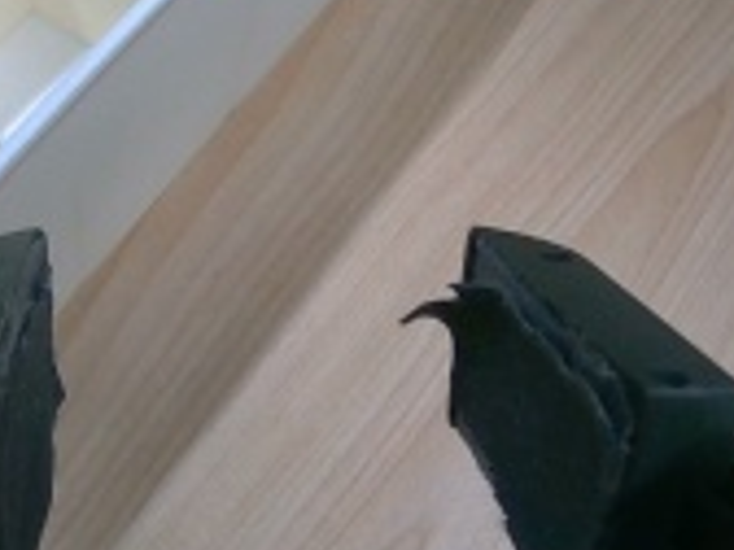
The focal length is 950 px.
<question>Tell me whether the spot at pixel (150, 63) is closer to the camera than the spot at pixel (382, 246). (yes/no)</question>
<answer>Yes.</answer>
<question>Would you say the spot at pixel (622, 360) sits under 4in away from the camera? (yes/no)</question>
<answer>Yes.</answer>
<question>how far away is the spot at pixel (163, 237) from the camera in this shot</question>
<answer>The z-distance from the camera to the spot at pixel (163, 237) is 8.6in.</answer>
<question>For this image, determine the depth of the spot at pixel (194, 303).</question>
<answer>The camera sees the spot at pixel (194, 303) at a depth of 8.4in.</answer>
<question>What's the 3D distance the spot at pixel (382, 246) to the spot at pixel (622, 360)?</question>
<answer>The real-world distance between the spot at pixel (382, 246) and the spot at pixel (622, 360) is approximately 5.8in.</answer>
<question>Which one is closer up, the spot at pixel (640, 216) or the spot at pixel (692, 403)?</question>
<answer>Of the spot at pixel (640, 216) and the spot at pixel (692, 403), the one in front from the camera's view is the spot at pixel (692, 403).</answer>
